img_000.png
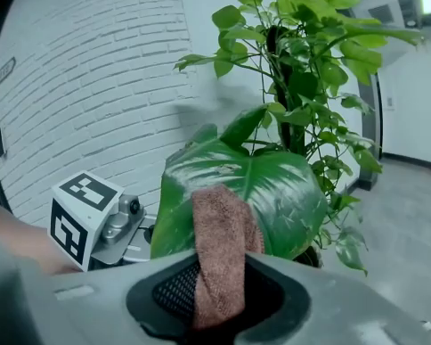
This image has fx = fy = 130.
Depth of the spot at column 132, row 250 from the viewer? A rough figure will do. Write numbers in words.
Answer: One hundred thirteen millimetres.
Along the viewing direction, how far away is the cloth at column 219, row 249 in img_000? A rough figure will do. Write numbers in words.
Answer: Sixty-eight millimetres.
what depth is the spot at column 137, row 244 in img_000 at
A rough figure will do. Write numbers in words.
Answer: One hundred twenty-two millimetres.
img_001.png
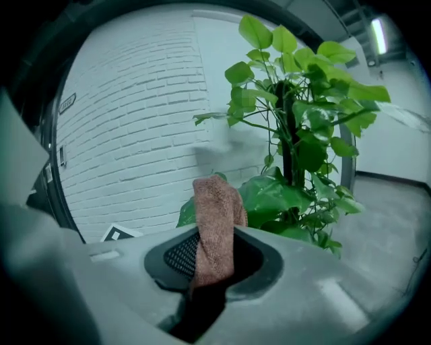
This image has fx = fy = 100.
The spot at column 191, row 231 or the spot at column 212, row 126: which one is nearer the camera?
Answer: The spot at column 191, row 231.
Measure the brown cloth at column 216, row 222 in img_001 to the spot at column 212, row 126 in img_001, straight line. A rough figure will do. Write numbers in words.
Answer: Five hundred sixty-eight millimetres.
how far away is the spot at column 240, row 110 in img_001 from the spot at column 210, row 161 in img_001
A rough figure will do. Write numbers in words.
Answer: Three hundred eleven millimetres.
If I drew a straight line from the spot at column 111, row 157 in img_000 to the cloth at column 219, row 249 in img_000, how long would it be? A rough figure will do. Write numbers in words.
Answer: Six hundred sixty-six millimetres.
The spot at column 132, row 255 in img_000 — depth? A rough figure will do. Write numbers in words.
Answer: One hundred six millimetres.
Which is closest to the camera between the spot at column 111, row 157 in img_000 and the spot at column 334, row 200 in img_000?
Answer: The spot at column 334, row 200 in img_000.
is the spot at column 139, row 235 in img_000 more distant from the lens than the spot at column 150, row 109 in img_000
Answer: No.
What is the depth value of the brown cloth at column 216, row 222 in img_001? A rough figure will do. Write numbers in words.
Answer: Sixty-eight millimetres.
